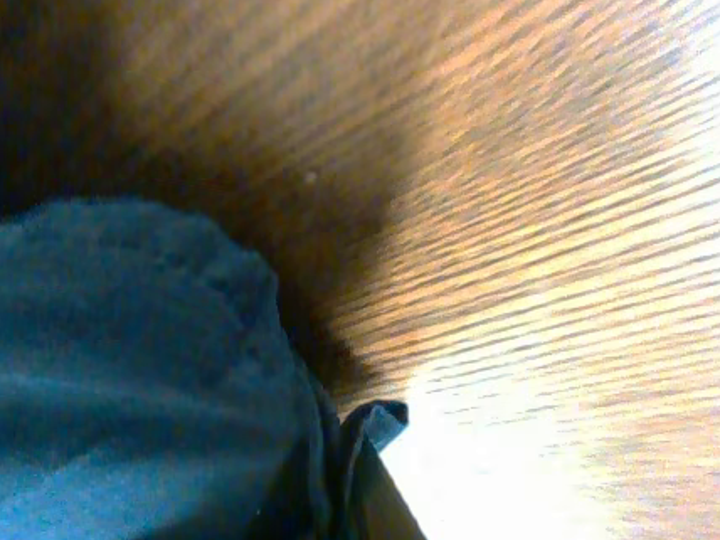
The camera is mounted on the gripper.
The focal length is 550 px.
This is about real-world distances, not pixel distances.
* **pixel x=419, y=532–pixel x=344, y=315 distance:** 4 cm
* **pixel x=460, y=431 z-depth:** 11 cm
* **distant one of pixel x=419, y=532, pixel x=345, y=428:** pixel x=345, y=428
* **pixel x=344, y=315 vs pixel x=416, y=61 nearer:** pixel x=416, y=61
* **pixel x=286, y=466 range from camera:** 8 cm
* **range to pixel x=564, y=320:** 8 cm
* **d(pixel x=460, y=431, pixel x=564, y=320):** 3 cm
